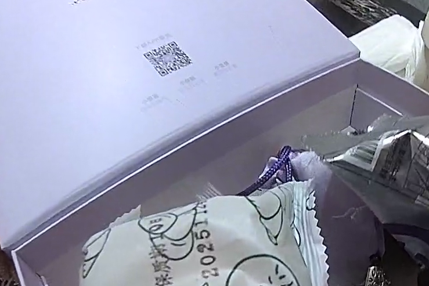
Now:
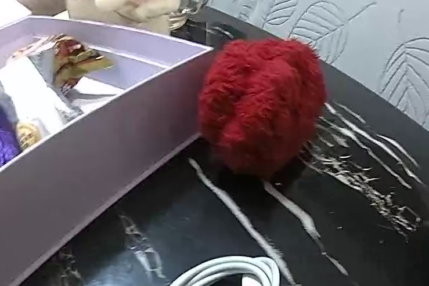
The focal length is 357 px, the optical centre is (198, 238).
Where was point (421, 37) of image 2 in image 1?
out of view
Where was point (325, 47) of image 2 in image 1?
out of view
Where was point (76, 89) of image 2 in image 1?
out of view
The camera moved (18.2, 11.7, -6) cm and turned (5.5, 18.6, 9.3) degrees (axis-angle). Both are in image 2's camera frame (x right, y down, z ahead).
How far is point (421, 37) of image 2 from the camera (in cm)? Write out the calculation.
In image 1: out of view, so can't triangulate
Estimated depth ≈ 30.0 cm
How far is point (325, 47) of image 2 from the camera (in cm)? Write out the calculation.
In image 1: out of view, so can't triangulate
Estimated depth ≈ 39.8 cm
